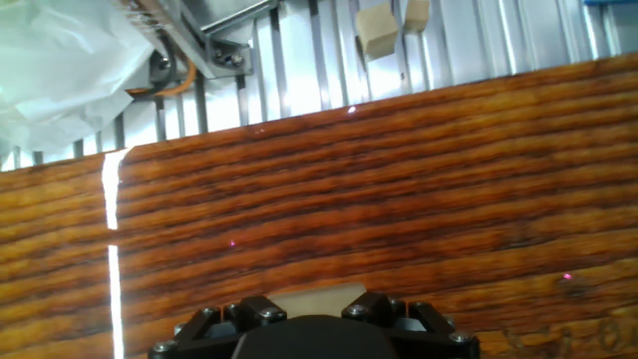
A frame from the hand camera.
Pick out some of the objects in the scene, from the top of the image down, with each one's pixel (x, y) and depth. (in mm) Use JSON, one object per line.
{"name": "metal bracket", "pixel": [229, 59], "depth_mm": 421}
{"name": "white plastic bag", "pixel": [66, 66], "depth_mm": 344}

